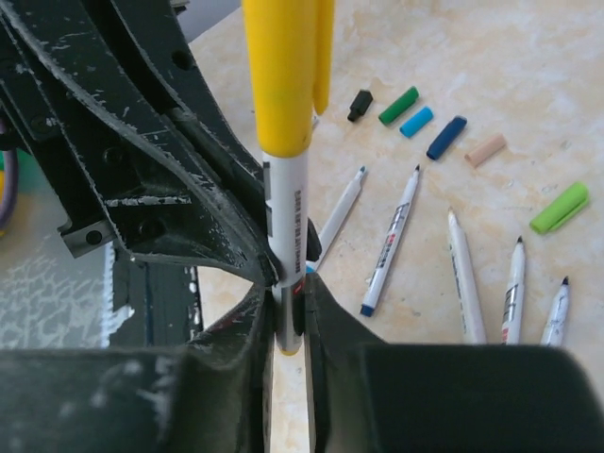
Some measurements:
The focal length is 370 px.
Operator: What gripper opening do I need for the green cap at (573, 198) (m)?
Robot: 0.016
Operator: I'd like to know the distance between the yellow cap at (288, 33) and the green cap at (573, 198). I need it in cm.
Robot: 26.5
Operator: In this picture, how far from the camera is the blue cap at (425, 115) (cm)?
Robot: 33.0
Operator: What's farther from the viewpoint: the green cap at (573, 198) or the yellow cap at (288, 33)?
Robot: green cap
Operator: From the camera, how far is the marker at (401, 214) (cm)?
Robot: 30.0
